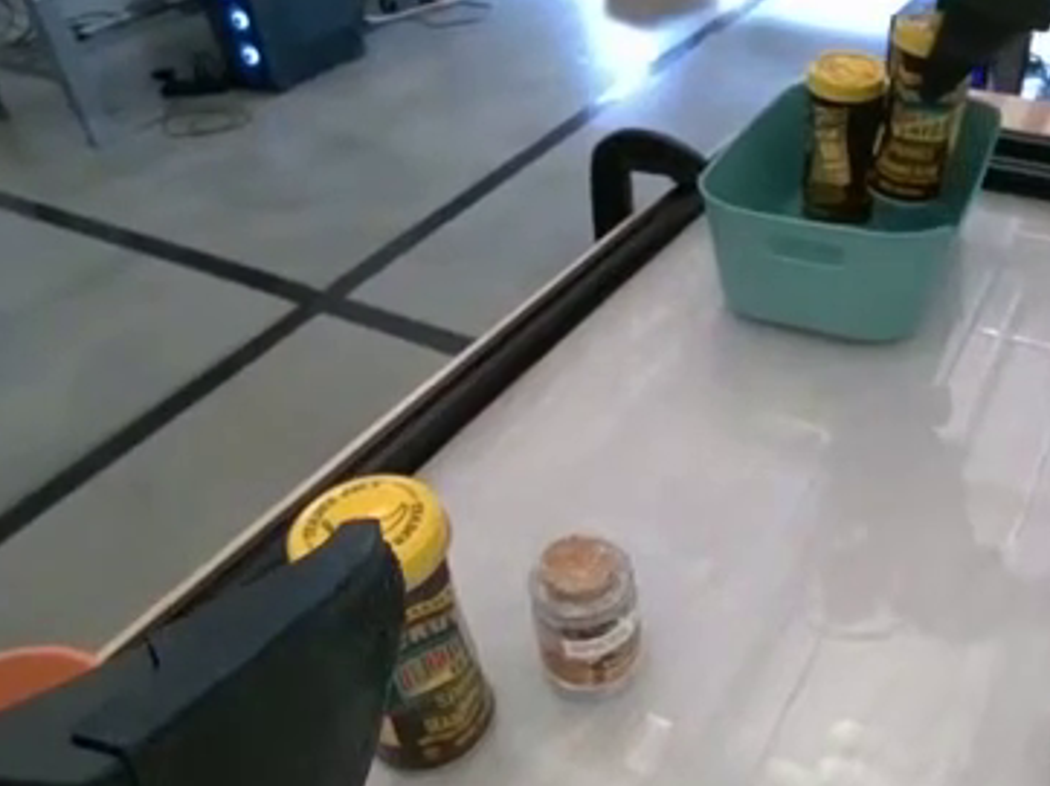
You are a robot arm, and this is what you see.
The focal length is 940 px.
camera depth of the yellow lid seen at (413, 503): 0.307 m
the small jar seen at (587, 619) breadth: 0.038 m
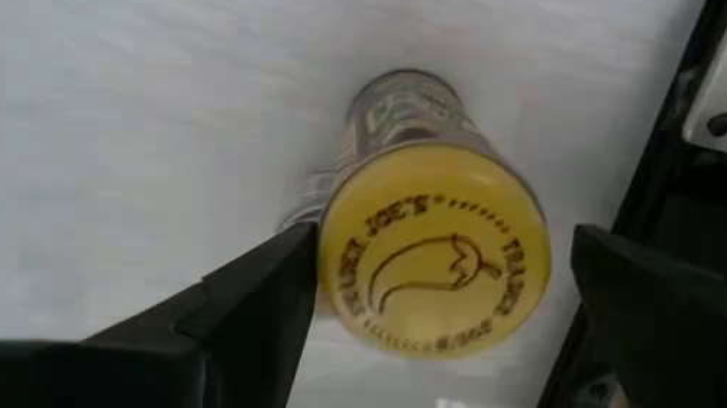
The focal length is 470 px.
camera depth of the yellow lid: 0.091 m
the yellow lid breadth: 0.046 m
